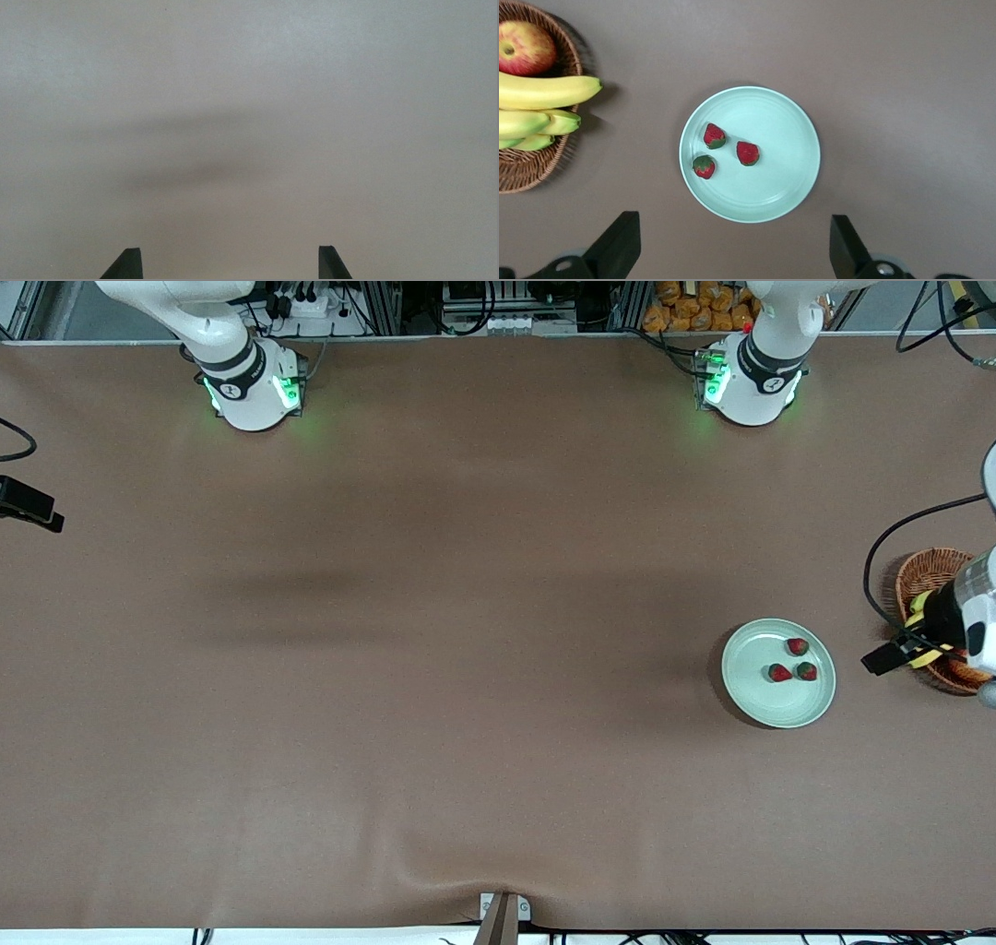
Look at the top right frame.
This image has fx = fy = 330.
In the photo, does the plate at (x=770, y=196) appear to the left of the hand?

no

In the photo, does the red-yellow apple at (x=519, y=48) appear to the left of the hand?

yes

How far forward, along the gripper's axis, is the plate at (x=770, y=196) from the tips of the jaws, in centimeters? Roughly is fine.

31 centimeters

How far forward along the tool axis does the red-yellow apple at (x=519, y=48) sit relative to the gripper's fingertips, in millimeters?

247 millimeters

